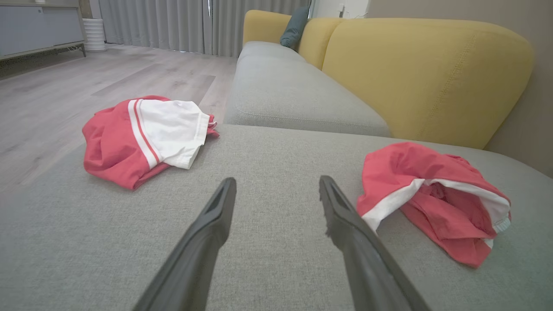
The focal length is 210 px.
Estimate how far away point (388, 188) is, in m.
0.234
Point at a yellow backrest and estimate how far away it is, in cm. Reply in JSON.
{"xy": [438, 71], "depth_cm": 59.8}
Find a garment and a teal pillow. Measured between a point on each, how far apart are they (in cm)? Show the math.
Garment: at (144, 134), depth ~ 30.4 cm
Teal pillow: at (290, 37), depth ~ 217.6 cm
Difference in the image plane ~ 133.1 cm
Depth difference = 217.6 - 30.4 = 187.2 cm
Total distance = sqrt(difference in the image plane**2 + depth difference**2) = sqrt(133.1**2 + 187.2**2) = 229.7 cm
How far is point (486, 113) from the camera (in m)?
0.619
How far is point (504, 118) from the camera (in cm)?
65.0
